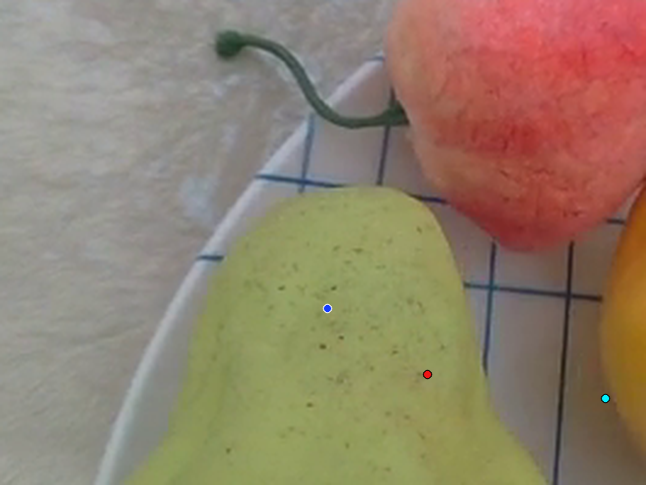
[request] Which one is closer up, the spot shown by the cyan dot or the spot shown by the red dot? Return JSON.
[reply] {"estimate": "spot shown by the red dot"}
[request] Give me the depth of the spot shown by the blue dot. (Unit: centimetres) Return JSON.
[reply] {"estimate_cm": 9.5}
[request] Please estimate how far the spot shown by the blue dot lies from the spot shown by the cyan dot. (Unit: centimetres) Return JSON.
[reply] {"estimate_cm": 7.2}
